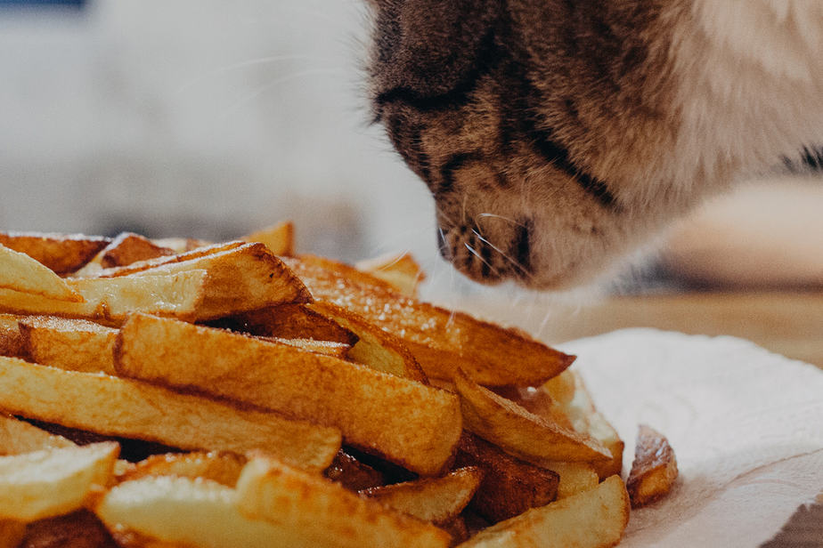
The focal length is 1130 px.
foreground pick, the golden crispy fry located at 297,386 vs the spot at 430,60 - the golden crispy fry located at 297,386
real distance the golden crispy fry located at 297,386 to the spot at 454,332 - 5.2cm
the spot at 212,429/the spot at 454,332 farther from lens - the spot at 454,332
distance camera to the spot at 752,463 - 26.4cm
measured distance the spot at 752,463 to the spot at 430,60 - 12.1cm
